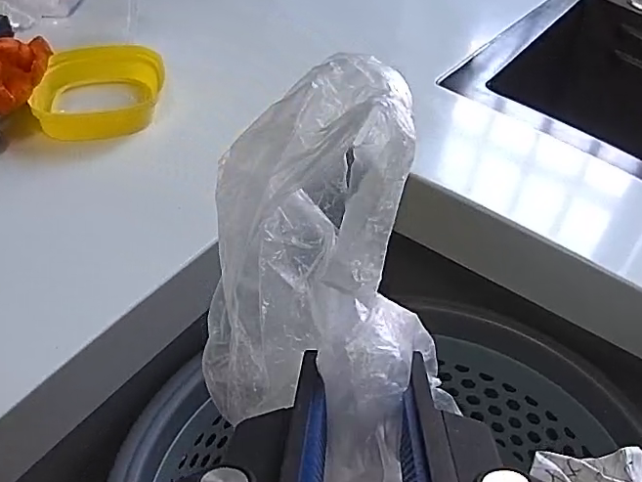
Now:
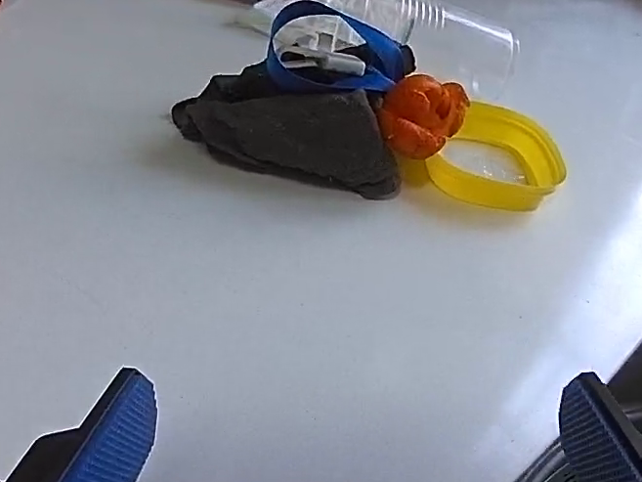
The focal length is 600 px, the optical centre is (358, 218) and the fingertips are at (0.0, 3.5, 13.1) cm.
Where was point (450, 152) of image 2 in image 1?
[67, 99]
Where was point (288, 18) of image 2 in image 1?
out of view
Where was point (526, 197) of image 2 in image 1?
[120, 120]
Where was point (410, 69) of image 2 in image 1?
[3, 36]
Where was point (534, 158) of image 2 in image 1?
[152, 83]
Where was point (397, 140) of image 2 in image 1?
out of view
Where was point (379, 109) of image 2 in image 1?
out of view
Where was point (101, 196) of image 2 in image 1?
out of view
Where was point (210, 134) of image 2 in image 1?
out of view
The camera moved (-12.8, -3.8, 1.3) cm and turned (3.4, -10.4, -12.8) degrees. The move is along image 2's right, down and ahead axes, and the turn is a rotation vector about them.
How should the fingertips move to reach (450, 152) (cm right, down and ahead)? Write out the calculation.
Same point in image 1: (67, 99)
Lens distortion: too large to triangulate
Depth ≈ 30.2 cm
Right of the camera = (x − centre x) × depth ÷ focal length = (450 − 358) × 30.2 ÷ 600 = 4.6 cm
Down from the camera = (y − centre y) × depth ÷ focal length = (152 − 218) × 30.2 ÷ 600 = -3.3 cm
From the fingertips = (right, down, depth) − fingertips = (4.6, -3.3, 30.2) − (0.0, 3.5, 13.1) = (4.6, -6.8, 17.1) cm
Would closing now pinch that exact spot? no
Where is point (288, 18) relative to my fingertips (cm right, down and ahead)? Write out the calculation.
Same point in image 1: out of view, so can't triangulate
Depth ≈ 24.6 cm
Right of the camera ≈ -3.0 cm
Down from the camera ≈ -8.6 cm
From the fingertips = (right, down, depth) − fingertips = (-3.0, -8.6, 24.6) − (0.0, 3.5, 13.1) = (-3.0, -12.1, 11.5) cm
Would closing now pinch that exact spot? no
